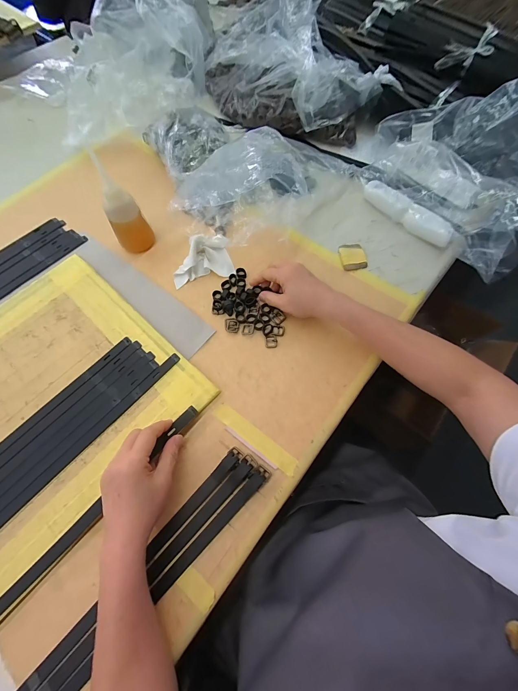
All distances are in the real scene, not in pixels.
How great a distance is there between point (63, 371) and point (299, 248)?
462mm

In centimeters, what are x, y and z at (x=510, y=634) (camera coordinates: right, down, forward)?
(14.8, 17.0, 16.2)

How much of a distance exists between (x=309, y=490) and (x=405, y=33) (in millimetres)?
1068

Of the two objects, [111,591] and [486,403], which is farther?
[486,403]

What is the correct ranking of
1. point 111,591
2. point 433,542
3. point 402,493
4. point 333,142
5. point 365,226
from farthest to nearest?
point 333,142 > point 365,226 > point 402,493 > point 111,591 > point 433,542

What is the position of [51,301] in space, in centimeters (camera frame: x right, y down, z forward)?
(-36.7, -7.8, 48.7)

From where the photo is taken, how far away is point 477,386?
319mm

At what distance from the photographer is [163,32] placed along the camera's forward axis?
1.633ft

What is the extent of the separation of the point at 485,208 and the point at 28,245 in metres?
0.85

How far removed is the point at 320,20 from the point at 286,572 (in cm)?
114.4

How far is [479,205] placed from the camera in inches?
19.19

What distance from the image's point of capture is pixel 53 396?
41.5cm

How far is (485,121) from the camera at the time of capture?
55.6 cm

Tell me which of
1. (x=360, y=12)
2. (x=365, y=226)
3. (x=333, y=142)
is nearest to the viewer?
(x=365, y=226)

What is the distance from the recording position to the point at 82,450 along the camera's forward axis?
0.39 meters

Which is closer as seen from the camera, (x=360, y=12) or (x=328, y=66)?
(x=328, y=66)

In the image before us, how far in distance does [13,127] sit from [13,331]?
2.181 ft

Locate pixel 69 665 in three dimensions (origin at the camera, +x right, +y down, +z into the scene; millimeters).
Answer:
(-207, 348, 299)

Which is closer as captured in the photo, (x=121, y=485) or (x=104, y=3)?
(x=121, y=485)

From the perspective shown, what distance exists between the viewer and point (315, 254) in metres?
0.53

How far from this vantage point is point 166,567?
1.077 feet

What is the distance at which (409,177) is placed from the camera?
0.60m

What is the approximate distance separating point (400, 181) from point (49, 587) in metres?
0.86
